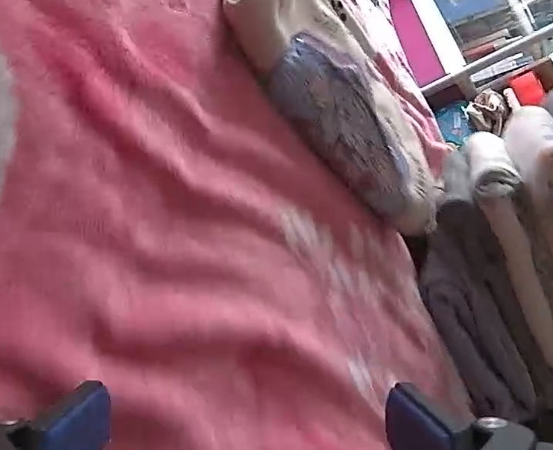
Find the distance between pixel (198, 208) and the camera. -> Roughly 10.3 inches
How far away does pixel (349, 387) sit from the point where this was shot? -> Roughly 12.3 inches
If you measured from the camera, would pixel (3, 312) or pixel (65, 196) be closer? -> Pixel (3, 312)
